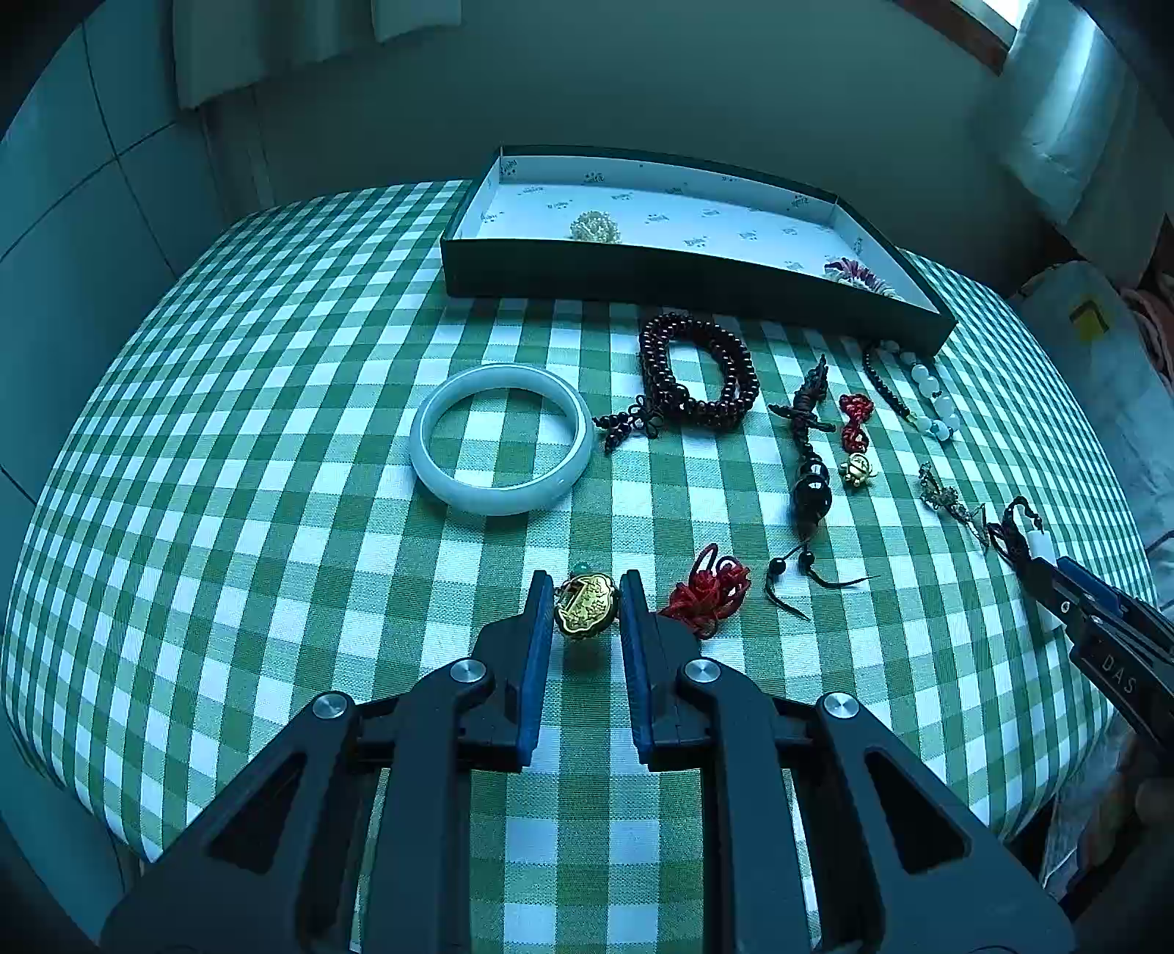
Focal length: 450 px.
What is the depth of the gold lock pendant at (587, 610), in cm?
13.0
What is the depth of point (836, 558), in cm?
15.1
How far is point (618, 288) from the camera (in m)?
0.220
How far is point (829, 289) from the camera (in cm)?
21.0
